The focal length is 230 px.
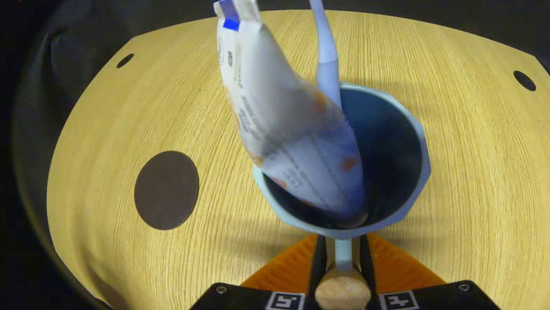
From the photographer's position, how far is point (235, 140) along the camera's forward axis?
236mm

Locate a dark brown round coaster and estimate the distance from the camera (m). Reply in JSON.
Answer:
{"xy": [166, 190], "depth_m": 0.229}

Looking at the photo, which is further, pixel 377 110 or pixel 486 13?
pixel 486 13

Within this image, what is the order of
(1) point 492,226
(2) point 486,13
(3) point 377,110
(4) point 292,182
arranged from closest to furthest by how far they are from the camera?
(4) point 292,182, (3) point 377,110, (1) point 492,226, (2) point 486,13

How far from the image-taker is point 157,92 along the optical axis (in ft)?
1.01

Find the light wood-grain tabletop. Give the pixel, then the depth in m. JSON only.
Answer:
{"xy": [503, 163], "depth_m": 0.152}

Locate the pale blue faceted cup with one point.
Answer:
(410,190)

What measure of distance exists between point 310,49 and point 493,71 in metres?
0.32

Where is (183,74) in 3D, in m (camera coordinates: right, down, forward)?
(-0.156, -0.136, 0.312)

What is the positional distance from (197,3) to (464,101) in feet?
1.71

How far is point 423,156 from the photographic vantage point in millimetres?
81

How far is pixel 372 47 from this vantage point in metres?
0.26

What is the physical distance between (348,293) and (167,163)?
238 millimetres

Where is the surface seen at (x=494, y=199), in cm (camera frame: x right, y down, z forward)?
(22.3, 6.2, 14.2)

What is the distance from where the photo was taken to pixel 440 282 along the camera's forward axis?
0.202 ft

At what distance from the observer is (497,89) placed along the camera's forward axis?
18.9 cm

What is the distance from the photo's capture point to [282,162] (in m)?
0.08

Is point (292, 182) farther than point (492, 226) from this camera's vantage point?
No

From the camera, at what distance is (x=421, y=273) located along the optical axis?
2.89 inches

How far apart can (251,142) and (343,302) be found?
0.08 metres
